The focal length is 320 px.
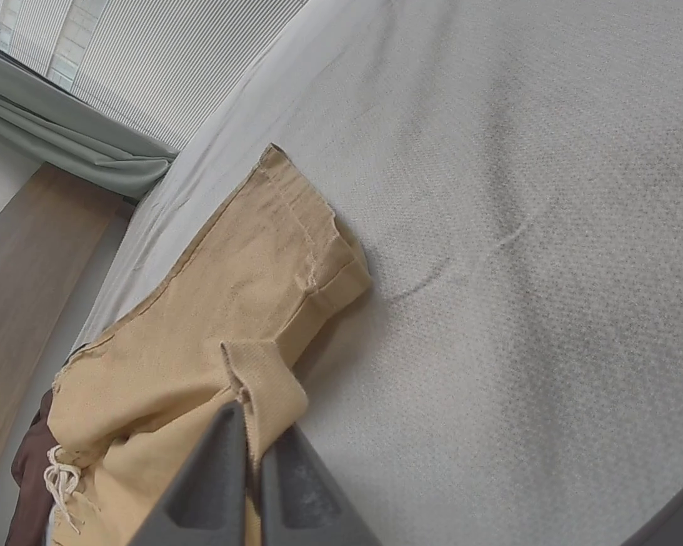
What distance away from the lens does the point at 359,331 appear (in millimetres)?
139

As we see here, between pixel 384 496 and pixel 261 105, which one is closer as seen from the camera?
pixel 384 496

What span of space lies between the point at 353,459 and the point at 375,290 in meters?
0.068

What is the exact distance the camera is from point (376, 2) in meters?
0.314

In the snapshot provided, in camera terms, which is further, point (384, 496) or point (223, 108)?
point (223, 108)

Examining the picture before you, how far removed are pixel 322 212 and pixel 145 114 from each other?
1285mm

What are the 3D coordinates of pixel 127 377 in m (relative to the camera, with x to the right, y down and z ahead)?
(-0.197, 0.107, 0.260)

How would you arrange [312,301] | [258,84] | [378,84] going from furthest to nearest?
[258,84]
[378,84]
[312,301]

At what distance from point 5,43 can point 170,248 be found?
137.8cm

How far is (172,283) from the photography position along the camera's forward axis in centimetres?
33.6

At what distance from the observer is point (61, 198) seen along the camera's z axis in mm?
935

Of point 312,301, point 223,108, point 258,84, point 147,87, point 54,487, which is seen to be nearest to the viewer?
point 312,301

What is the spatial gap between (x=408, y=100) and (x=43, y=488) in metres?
0.617

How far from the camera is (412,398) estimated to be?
0.111 metres

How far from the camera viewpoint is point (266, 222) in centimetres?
24.1

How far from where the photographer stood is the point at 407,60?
208 millimetres

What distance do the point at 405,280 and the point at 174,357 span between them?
0.611 ft

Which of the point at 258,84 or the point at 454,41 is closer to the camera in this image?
the point at 454,41

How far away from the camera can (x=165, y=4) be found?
74.7 cm

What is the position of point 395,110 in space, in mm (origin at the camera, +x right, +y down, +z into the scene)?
(38, -100, 193)

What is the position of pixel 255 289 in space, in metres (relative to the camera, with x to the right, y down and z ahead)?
(-0.051, 0.010, 0.189)

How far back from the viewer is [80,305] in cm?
88.0

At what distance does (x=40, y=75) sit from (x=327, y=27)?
1.290m
